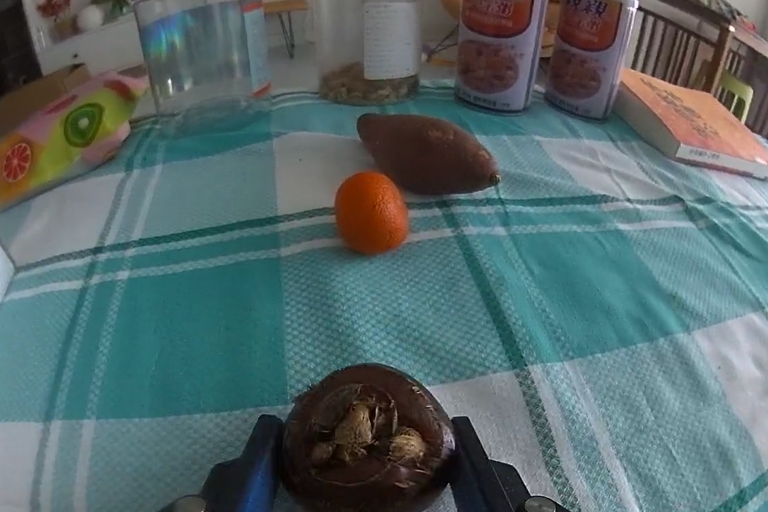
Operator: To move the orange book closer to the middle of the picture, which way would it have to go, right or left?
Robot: left
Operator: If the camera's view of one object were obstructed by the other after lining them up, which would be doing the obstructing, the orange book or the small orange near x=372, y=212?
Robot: the small orange
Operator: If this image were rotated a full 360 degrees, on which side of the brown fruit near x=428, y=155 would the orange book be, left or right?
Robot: right
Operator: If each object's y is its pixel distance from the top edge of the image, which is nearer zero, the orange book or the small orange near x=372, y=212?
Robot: the orange book
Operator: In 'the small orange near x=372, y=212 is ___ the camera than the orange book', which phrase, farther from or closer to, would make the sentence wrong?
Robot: farther from
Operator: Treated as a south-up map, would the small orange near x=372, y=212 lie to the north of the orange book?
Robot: yes
